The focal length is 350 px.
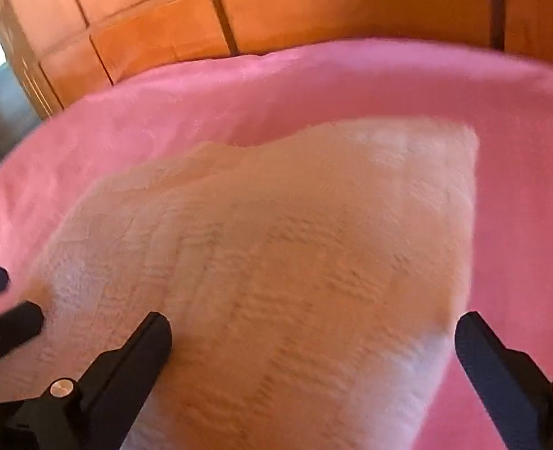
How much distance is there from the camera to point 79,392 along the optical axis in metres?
0.068

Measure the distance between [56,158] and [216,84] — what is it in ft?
0.913

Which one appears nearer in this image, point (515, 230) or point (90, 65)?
point (515, 230)

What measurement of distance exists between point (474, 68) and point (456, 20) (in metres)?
0.084

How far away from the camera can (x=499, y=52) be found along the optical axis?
299mm

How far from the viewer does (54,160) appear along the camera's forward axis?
457mm

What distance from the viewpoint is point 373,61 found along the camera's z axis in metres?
0.339

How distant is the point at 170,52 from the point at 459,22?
1.622ft

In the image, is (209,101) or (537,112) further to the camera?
(209,101)

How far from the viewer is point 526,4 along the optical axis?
0.254 meters

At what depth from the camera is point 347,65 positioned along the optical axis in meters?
0.349

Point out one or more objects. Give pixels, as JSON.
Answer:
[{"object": "garment", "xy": [283, 266]}]

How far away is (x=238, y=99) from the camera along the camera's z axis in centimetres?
36.9

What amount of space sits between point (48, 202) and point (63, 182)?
0.112ft

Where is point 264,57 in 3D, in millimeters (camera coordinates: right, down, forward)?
(-19, -216, 418)

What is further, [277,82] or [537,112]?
[277,82]

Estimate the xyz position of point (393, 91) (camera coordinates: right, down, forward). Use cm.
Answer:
(10.8, -12.6, 29.9)

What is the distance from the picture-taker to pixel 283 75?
1.235 ft
